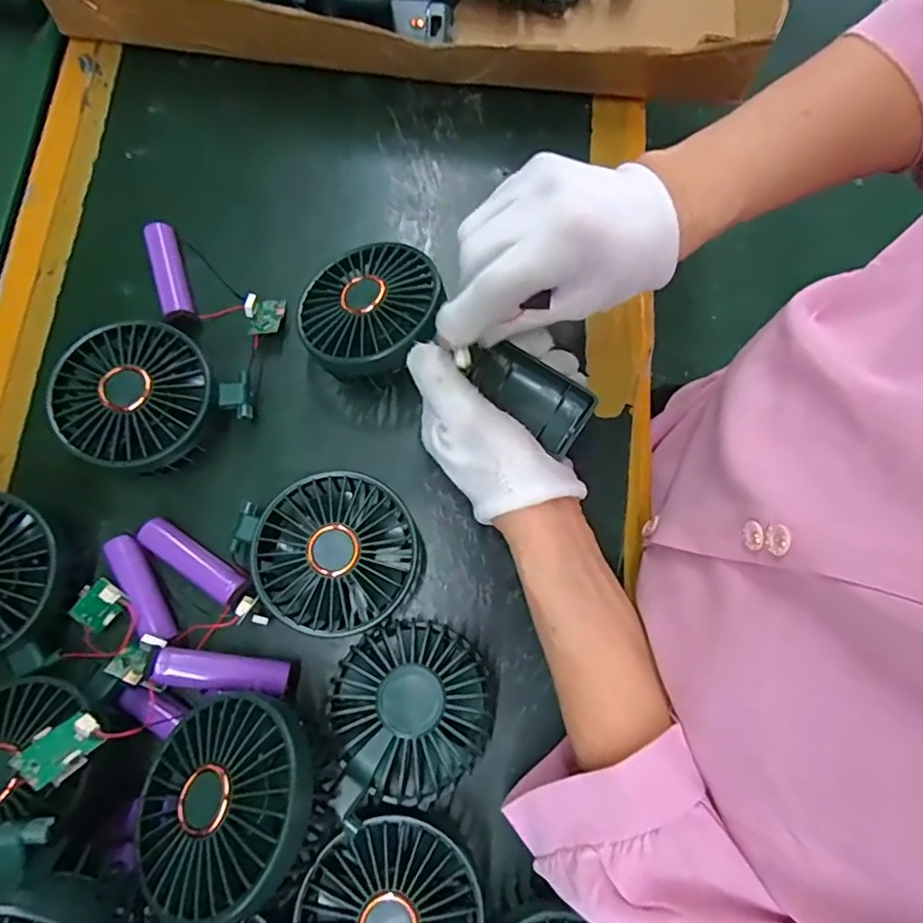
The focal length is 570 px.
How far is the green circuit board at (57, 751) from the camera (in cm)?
25.1
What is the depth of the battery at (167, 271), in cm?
37.6
